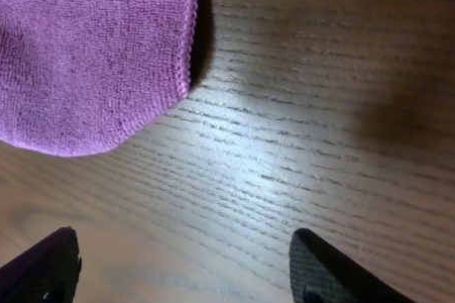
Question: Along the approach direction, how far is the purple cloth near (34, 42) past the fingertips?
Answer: 3.4 in

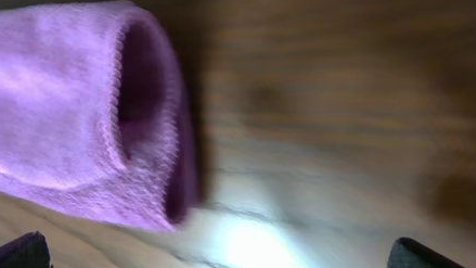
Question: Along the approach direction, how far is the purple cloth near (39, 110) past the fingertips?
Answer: 2.7 in

